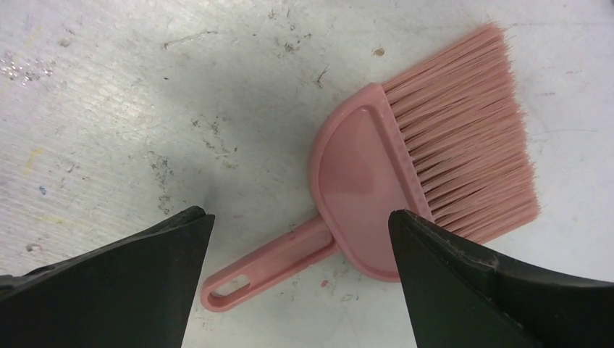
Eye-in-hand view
Input: depth of the spot at (438, 227)
(Unit: cm) Just the number.
Output: 11.2
Input: the spot at (534, 313) vs the spot at (115, 139), which is further away
Output: spot at (115, 139)
Input: the spot at (330, 234) further from lens than the spot at (379, 119)
Output: yes
